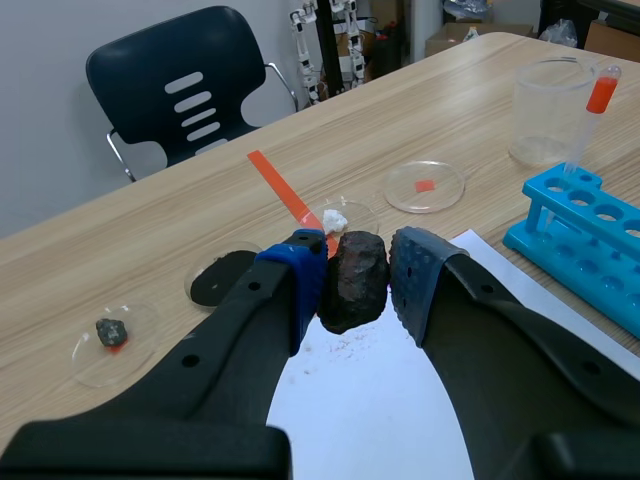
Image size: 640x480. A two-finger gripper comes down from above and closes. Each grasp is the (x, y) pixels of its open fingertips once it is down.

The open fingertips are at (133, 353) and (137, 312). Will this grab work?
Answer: No

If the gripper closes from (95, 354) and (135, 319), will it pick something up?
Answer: Yes

